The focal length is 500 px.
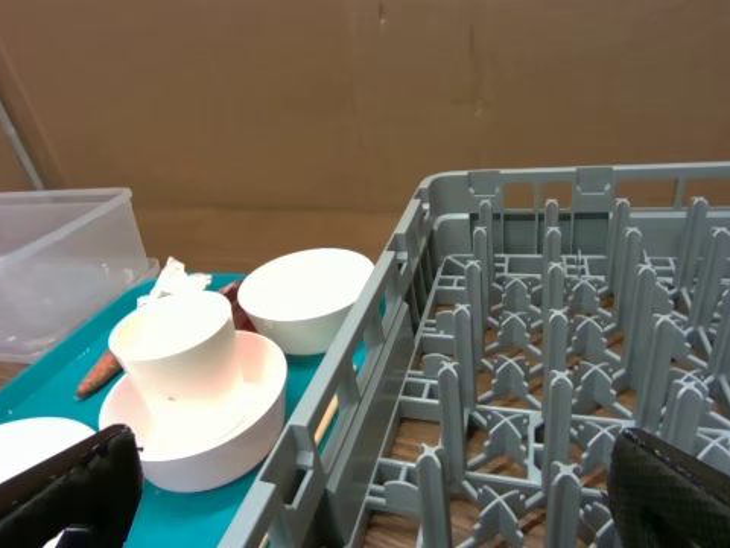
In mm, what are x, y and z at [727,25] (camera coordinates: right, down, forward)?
(328, -225, 436)

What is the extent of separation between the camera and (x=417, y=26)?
0.535m

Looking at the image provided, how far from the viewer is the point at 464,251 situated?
0.476 metres

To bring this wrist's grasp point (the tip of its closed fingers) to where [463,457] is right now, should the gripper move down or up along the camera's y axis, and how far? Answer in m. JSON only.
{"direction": "down", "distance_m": 0.064}

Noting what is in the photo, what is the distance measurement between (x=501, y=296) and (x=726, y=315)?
168 millimetres

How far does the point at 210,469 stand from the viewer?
28.4 cm

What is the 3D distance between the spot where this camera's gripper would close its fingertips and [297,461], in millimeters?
130

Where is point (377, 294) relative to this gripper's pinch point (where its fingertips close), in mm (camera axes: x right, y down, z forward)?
(7, -22, 204)

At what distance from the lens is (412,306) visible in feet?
1.271

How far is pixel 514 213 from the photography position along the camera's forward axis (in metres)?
0.454

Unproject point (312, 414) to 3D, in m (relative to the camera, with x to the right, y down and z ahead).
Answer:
(-0.023, 0.061, 0.215)

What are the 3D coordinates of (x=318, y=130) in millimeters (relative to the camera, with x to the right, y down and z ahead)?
(-60, -188, 645)

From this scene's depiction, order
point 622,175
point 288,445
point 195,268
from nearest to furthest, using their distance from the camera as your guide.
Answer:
1. point 288,445
2. point 622,175
3. point 195,268

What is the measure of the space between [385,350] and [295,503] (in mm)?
125

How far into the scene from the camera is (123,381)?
337 millimetres

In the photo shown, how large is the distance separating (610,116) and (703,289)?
239mm

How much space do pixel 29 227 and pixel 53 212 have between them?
0.056 metres

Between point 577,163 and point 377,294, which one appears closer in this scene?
point 377,294

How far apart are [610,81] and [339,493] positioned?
47.3 centimetres

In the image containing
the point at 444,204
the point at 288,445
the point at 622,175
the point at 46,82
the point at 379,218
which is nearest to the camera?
the point at 288,445

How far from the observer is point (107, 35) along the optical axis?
2.314 ft

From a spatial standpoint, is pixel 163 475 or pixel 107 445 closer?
pixel 107 445

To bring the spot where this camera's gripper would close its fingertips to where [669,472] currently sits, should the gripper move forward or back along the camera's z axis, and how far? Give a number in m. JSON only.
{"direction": "back", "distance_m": 0.019}

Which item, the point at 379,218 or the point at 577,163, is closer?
the point at 577,163

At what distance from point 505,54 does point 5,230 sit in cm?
65.6

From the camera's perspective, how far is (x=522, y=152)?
0.560m

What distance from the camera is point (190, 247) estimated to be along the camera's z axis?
658 millimetres
